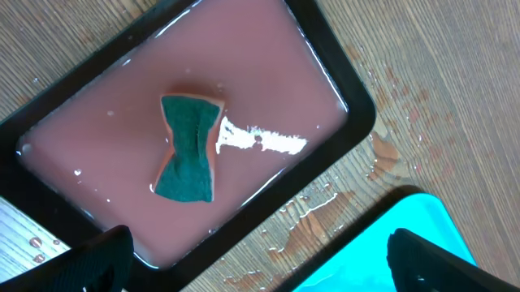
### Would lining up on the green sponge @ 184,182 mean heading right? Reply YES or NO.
NO

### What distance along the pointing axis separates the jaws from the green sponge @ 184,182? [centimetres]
11.6 cm

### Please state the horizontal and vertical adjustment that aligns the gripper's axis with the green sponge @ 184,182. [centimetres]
left 6.4 cm, then down 5.3 cm

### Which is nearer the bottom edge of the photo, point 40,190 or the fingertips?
the fingertips

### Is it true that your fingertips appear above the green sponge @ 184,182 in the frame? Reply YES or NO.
NO

